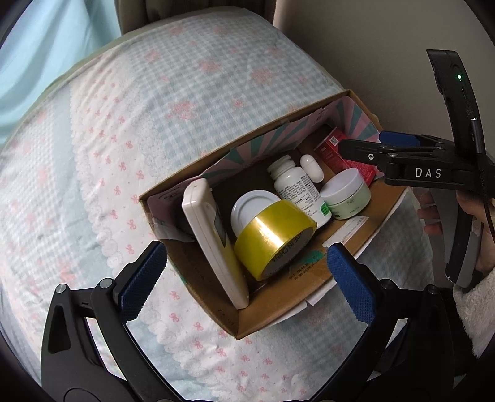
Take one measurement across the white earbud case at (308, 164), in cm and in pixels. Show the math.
Real size ≈ 4.5 cm
Endpoints: (302, 155), (321, 181)
Size in the image = √((321 - 302)² + (181 - 155)²) = 32 px
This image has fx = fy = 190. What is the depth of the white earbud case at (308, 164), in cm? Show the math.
Distance from the camera = focal length × real size / size in the image = 190 × 4.5 / 32 = 26.7 cm
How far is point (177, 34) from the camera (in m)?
0.34
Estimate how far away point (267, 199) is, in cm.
22.4
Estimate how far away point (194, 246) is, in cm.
21.9
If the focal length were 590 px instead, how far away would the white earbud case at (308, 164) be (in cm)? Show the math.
Distance from the camera = focal length × real size / size in the image = 590 × 4.5 / 32 = 83.0 cm
